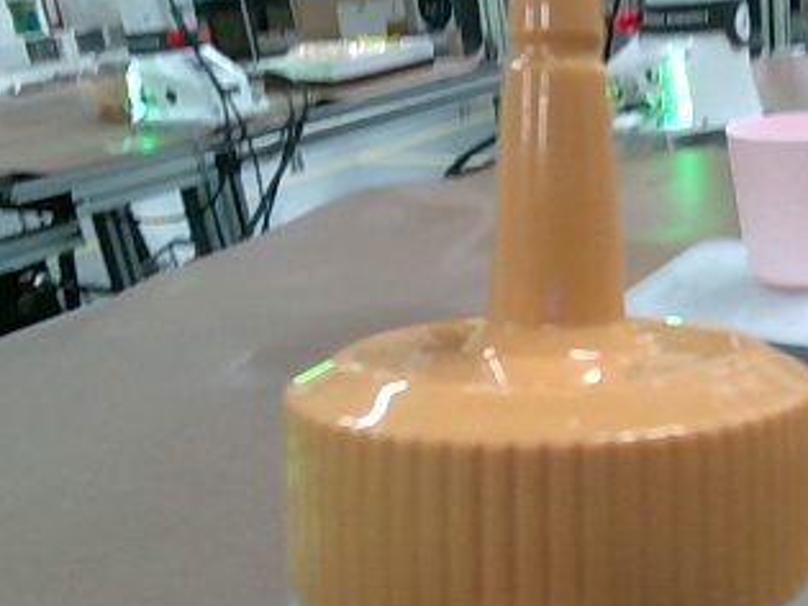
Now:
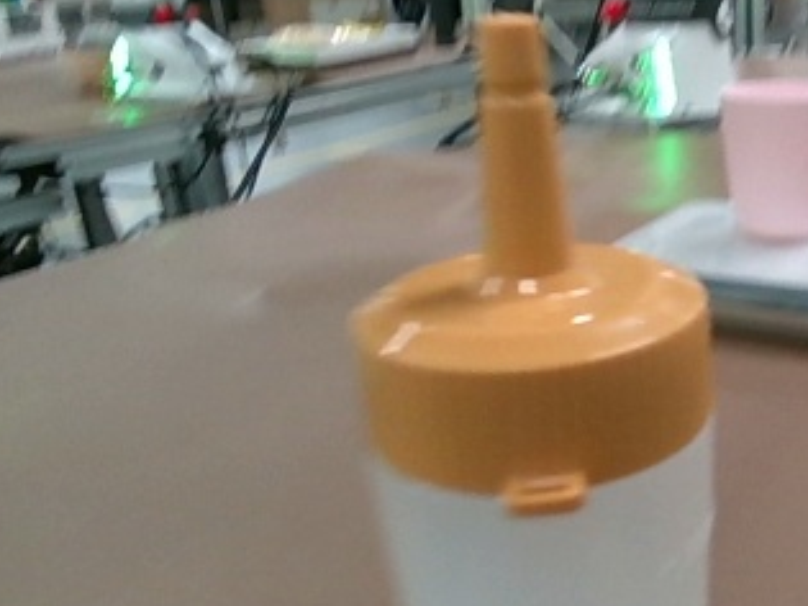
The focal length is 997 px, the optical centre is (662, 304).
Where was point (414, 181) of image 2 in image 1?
[420, 214]
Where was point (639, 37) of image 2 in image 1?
[653, 49]
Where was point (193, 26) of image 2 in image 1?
[204, 51]
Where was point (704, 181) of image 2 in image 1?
[722, 205]
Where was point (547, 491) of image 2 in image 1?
moved
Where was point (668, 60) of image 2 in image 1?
[683, 72]
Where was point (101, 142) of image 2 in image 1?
[114, 173]
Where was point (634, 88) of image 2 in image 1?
[651, 102]
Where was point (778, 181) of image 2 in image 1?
[794, 226]
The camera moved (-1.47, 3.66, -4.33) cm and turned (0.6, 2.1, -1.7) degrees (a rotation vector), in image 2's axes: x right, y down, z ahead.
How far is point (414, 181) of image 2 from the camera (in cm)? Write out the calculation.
In image 1: (420, 214)
Lens distortion: small
With the camera's turn undone = (420, 214) rotated by (-0.6, -2.1, 1.7) degrees = (384, 216)
Shift in y = 216 − 181 = 35 px
Pixels from centre = 216 − 304 = -88 px
Depth = (focal length × move down − pixels from centre × move ahead) ÷ shift = (997 × 3.66 − (-88) × (-4.33)) ÷ 35 = (3649.02 − 381.04) ÷ 35 = 3267.98 ÷ 35 = 93.4 cm
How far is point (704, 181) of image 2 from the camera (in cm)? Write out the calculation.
In image 1: (722, 205)
Lens distortion: small
With the camera's turn undone = (722, 205) rotated by (-0.6, -2.1, 1.7) degrees = (688, 217)
Shift in y = 217 − 181 = 36 px
Pixels from centre = 217 − 304 = -87 px
Depth = (focal length × move down − pixels from centre × move ahead) ÷ shift = (997 × 3.66 − (-87) × (-4.33)) ÷ 36 = (3649.02 − 376.71) ÷ 36 = 3272.31 ÷ 36 = 90.9 cm
